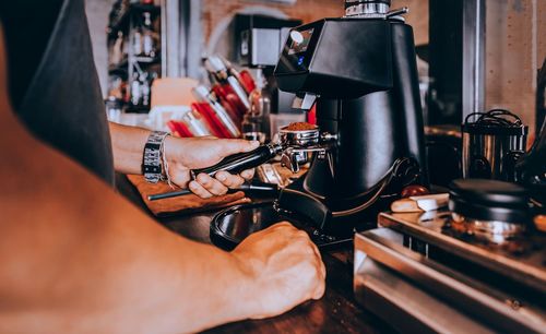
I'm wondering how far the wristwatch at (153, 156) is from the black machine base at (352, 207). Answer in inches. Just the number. 13.7
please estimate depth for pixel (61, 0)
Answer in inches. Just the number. 26.7
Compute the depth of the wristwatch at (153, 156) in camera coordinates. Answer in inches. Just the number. 43.3
